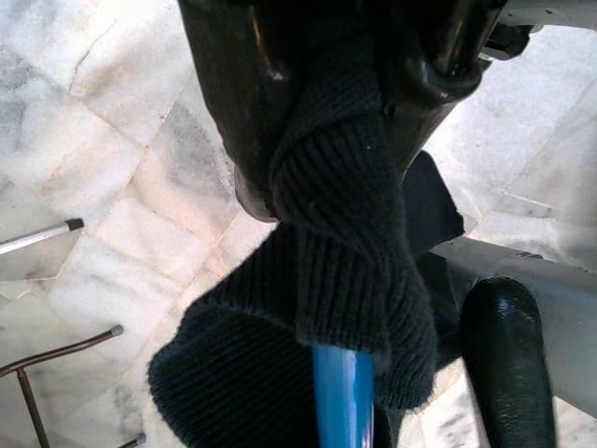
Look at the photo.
- distance from camera to the point at (107, 339): 96.3 centimetres
- camera range to the point at (533, 322): 10.4 centimetres
- dist the point at (500, 234) to the point at (107, 339): 99.3 centimetres
- depth of the point at (500, 234): 83.6 centimetres
- distance from camera to the point at (107, 358): 103.3 centimetres
